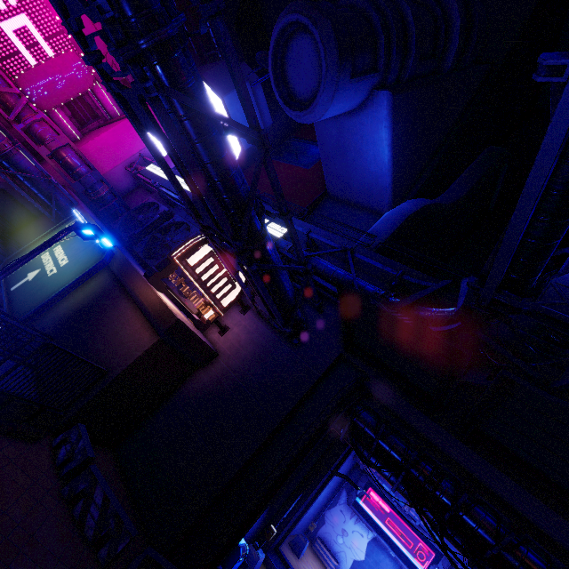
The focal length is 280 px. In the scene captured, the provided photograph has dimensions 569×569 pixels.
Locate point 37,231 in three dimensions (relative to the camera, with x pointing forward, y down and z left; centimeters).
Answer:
(2123, -395, 1841)

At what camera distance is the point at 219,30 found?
18.1 ft

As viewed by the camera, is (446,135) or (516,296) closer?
(516,296)

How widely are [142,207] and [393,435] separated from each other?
79.6ft

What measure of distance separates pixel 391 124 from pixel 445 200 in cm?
708

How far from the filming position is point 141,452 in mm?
11758

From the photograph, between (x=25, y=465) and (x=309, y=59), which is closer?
(x=25, y=465)

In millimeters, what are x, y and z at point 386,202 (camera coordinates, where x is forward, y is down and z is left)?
(24281, -7019, -8688)

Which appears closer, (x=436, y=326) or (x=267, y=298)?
(x=436, y=326)

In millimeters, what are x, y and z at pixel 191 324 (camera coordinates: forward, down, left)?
(13586, 1889, 4437)

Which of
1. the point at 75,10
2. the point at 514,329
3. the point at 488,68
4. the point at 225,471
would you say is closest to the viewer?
the point at 75,10

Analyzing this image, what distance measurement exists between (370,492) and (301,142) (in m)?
39.3

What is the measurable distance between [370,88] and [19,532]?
2455 centimetres

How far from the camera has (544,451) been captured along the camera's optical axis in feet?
23.4

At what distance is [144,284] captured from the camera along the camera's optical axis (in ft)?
42.7

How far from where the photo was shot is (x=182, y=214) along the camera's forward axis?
22672 millimetres

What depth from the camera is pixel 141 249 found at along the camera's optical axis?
64.2 feet

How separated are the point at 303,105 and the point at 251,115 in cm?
1380

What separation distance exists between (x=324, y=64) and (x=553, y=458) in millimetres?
18687

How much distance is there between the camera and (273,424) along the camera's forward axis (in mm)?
10930

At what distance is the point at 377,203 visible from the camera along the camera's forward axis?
82.4ft

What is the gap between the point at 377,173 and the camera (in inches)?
899

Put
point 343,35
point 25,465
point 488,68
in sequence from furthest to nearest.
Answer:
1. point 488,68
2. point 343,35
3. point 25,465
